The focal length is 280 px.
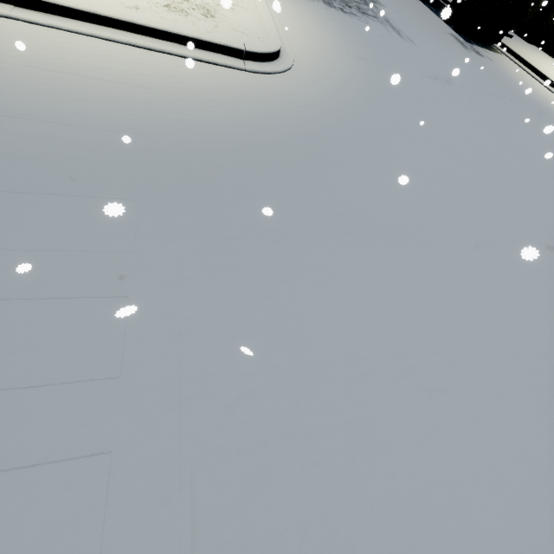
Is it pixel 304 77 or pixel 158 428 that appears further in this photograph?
pixel 304 77

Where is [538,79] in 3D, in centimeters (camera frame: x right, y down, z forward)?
(1351, -1020, 1429)

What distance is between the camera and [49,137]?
3.76 m

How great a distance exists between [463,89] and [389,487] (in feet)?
42.3

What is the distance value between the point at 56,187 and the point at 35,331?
6.11 ft

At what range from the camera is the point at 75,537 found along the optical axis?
1926 millimetres

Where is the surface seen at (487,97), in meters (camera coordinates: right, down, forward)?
(7.88, -6.72, 10.36)

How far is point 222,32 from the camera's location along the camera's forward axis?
6465 mm

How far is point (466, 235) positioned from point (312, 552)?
5252 millimetres

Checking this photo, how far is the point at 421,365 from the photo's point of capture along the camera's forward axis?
3.39 meters

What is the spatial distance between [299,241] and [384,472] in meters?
2.81

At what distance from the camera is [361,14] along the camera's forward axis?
1202 centimetres

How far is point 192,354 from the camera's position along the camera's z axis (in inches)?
109

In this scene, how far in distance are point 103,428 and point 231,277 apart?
1.86 m

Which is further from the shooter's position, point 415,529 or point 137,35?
point 137,35

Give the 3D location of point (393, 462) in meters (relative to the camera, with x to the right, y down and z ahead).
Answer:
(1.15, 1.83, 2.72)

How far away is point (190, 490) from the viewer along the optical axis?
2.23m

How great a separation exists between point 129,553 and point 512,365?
4.67 m

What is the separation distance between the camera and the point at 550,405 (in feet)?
11.8

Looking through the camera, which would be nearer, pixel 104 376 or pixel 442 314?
pixel 104 376

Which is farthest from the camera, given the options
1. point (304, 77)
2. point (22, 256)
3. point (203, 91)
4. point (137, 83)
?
point (304, 77)

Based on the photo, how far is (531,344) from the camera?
160 inches

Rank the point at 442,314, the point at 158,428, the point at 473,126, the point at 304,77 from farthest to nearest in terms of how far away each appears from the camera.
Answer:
the point at 473,126
the point at 304,77
the point at 442,314
the point at 158,428
